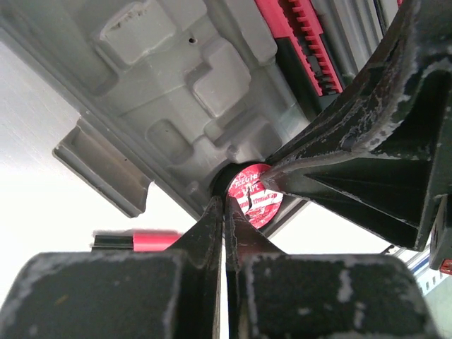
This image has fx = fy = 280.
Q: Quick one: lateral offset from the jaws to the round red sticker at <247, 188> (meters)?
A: right 0.013
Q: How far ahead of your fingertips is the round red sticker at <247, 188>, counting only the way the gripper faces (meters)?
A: 0.007
